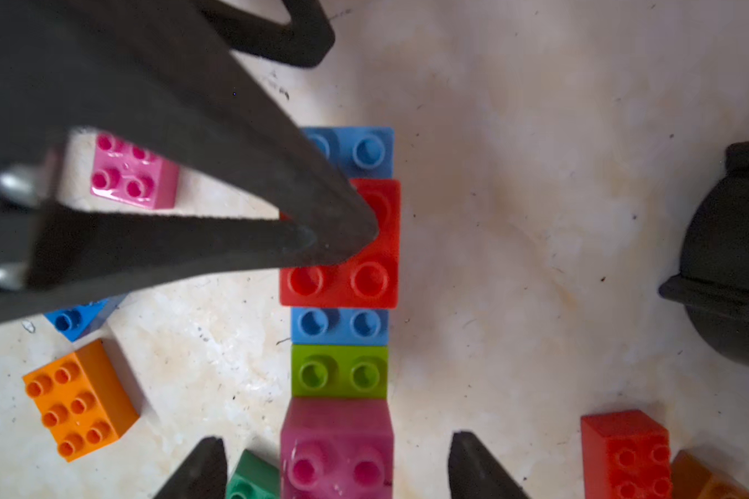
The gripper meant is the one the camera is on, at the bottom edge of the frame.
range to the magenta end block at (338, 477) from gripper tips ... 6 mm
